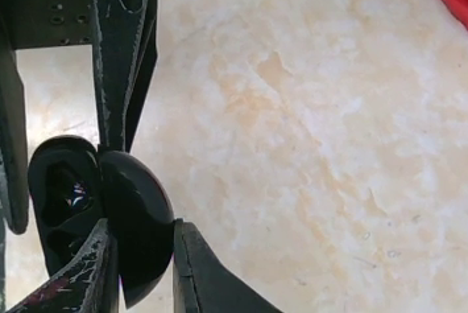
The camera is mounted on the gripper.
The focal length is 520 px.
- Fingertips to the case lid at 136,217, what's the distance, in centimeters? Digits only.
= 1.1
